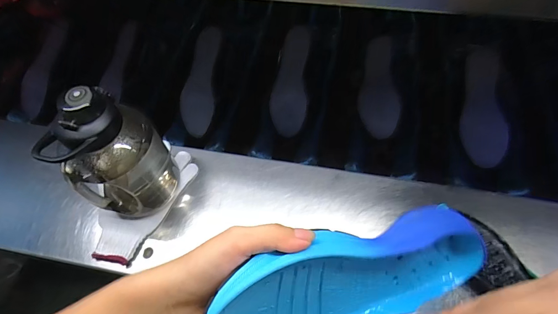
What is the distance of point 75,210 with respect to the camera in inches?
21.20

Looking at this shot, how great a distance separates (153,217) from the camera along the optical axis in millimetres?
519

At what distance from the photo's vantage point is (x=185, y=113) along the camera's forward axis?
66.7 centimetres

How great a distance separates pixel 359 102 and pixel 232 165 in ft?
0.922

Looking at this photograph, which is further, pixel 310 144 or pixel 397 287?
pixel 310 144

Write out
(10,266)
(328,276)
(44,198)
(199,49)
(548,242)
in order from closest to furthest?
(328,276) < (548,242) < (44,198) < (199,49) < (10,266)

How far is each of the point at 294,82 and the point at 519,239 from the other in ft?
1.541

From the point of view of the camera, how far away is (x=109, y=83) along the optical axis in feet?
2.217

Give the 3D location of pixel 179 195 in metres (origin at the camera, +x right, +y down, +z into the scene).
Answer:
(-0.170, 0.067, 0.542)

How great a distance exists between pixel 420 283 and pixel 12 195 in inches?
25.90

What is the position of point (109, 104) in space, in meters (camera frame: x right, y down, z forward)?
(-0.214, -0.066, 0.397)

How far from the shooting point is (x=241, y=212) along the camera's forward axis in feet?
1.712

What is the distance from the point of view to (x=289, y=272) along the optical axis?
0.731ft

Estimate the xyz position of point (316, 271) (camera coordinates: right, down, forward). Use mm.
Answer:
(28, 86, 237)

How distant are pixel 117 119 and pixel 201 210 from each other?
0.661 ft

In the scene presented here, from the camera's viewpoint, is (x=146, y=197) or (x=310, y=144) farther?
(x=310, y=144)

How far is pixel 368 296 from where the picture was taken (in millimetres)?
273

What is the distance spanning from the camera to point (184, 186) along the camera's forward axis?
1.804ft

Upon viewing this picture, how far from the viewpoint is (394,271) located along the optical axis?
27.8cm

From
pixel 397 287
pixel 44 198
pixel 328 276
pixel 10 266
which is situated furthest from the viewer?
pixel 10 266

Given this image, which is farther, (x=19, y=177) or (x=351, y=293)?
(x=19, y=177)

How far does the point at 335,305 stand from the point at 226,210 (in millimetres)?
297

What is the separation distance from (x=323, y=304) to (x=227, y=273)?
98 millimetres
